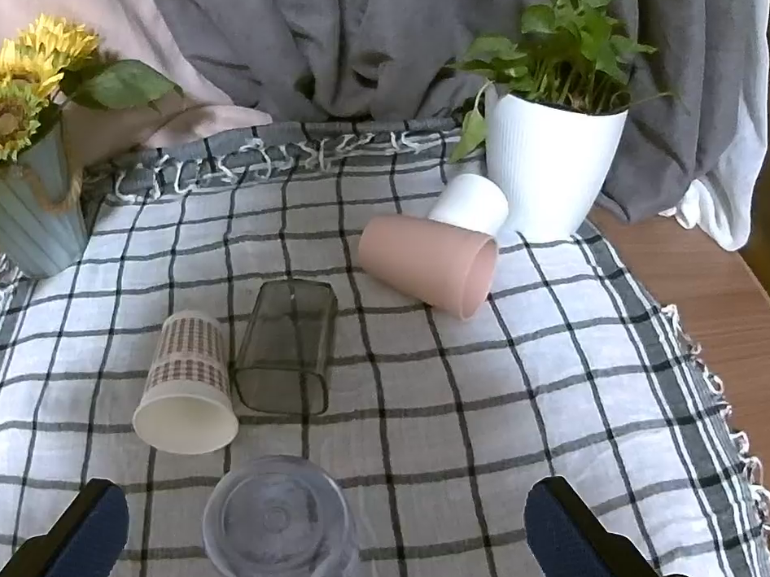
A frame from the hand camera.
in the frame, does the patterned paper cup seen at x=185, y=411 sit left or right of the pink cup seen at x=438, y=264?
Left.
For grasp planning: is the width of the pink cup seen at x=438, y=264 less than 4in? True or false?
True.
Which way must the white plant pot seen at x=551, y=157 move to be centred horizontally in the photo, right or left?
Left.
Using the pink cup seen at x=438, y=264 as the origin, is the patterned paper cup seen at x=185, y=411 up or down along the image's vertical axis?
Down.
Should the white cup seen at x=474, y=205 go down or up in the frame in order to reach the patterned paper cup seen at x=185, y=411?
Down.
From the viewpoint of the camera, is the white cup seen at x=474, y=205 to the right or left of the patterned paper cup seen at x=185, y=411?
Right.
